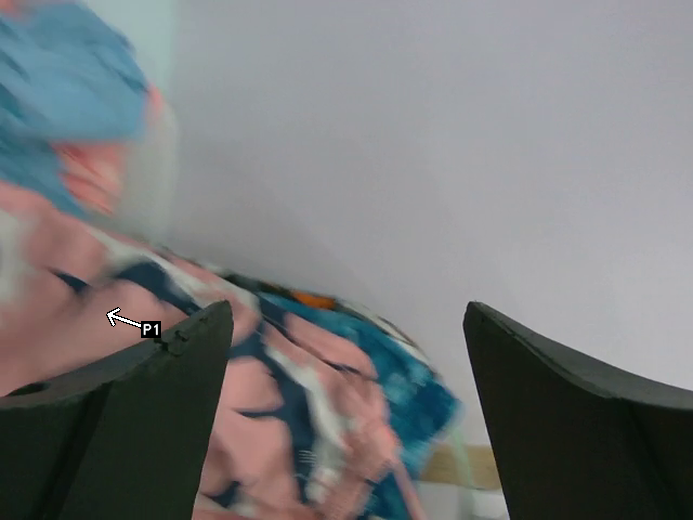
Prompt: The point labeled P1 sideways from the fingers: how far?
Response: 18 cm to the left

